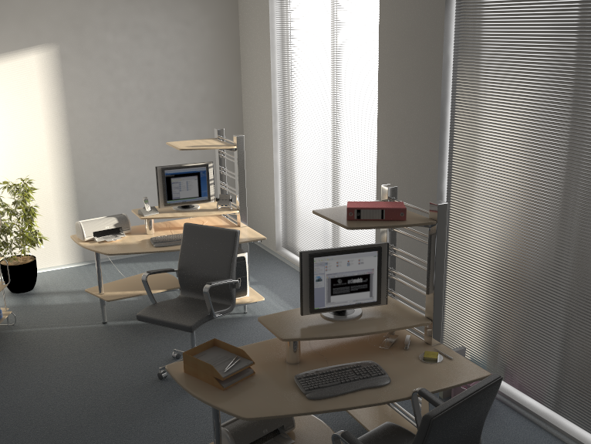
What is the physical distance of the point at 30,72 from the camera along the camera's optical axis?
6903 millimetres

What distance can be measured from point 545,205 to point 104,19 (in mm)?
4955

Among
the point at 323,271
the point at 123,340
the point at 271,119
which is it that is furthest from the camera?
the point at 271,119

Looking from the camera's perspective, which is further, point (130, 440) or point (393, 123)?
point (393, 123)

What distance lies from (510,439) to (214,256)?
2.41 m

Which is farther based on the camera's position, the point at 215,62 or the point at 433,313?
the point at 215,62

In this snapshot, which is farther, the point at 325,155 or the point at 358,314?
the point at 325,155

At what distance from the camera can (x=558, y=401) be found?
429 cm

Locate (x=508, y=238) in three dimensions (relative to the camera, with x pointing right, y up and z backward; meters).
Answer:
(1.41, -0.11, -4.50)

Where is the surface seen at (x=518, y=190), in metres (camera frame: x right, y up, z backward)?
(1.44, 0.20, -4.35)

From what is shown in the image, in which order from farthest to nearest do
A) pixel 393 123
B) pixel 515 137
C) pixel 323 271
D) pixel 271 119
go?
1. pixel 271 119
2. pixel 393 123
3. pixel 515 137
4. pixel 323 271

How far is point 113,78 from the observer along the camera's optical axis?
7274 millimetres

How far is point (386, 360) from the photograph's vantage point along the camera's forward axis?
146 inches

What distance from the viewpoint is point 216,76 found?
7.78m

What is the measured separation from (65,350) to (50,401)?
813 millimetres

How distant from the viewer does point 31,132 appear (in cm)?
703

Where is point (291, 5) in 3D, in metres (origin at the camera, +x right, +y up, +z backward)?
(-0.04, 2.11, -6.75)

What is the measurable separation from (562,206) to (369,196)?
2.15 meters

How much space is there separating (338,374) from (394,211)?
912 mm

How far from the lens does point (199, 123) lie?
308 inches

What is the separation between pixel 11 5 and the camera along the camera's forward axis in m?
6.69

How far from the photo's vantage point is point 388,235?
4.12m

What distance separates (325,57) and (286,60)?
0.80m
